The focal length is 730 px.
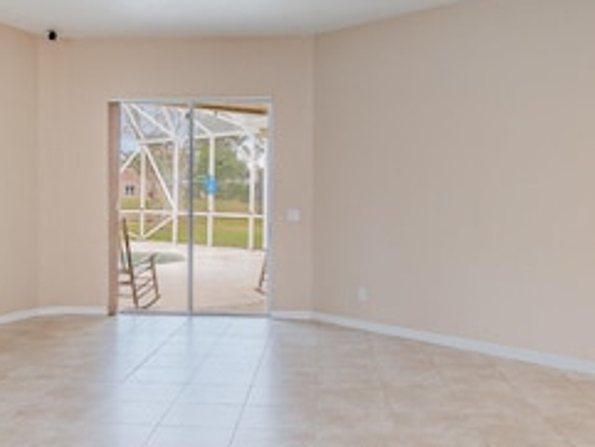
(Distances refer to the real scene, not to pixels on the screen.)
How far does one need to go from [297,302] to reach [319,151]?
5.31 ft

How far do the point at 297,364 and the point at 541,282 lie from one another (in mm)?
2048

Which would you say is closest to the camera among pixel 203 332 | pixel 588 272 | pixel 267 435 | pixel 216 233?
pixel 267 435

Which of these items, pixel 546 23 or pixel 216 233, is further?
pixel 216 233

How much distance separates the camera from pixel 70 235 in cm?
782

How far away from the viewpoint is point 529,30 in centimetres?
596

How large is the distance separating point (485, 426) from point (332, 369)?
5.15ft

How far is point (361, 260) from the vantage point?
726cm

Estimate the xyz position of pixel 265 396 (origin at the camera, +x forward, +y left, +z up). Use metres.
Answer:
(4.85, 0.23, -1.16)

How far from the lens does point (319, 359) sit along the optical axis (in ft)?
19.6

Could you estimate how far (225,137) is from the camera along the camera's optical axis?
8377mm

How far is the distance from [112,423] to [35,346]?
238cm

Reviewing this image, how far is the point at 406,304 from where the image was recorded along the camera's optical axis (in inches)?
271

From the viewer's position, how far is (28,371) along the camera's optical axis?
5.35m

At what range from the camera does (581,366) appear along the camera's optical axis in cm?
571

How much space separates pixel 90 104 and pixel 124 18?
50.6 inches

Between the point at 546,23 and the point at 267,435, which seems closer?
the point at 267,435

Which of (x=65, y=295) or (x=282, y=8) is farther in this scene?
(x=65, y=295)

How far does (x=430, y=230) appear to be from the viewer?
6.67m

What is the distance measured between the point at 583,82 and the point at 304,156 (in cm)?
291

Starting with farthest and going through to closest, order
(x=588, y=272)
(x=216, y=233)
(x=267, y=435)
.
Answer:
(x=216, y=233) > (x=588, y=272) > (x=267, y=435)

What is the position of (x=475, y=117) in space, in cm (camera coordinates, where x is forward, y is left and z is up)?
(634, -149, 91)

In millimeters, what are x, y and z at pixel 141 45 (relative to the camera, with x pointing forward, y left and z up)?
(7749, 1707, 1929)
